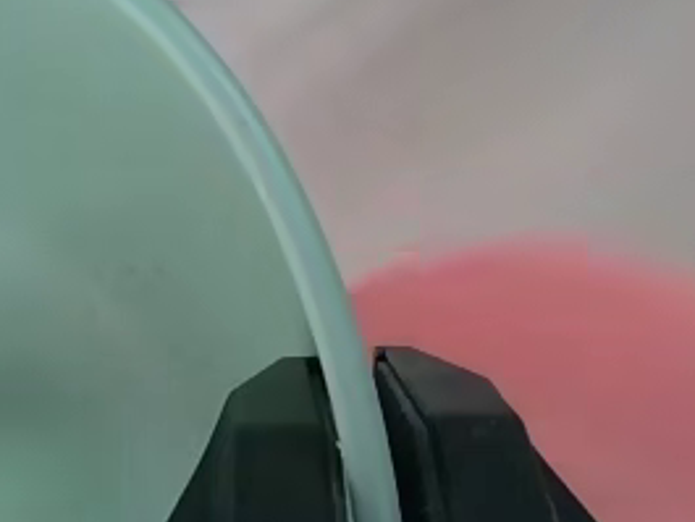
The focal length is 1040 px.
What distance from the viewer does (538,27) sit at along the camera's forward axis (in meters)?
0.288

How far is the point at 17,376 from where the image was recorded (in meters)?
0.121

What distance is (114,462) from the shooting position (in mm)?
117

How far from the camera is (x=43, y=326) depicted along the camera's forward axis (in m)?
0.119

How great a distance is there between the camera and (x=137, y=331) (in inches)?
4.49

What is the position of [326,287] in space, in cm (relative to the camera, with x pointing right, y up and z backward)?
(-0.2, -0.2, -7.8)

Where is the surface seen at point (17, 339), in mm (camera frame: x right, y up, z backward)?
(-39, -9, -121)

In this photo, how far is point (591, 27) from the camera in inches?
10.98

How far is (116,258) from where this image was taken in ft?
0.368

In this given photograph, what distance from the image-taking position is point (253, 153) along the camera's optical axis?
79mm

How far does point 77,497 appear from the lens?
0.386ft

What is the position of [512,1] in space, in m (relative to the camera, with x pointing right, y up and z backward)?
(0.046, 0.072, -0.298)
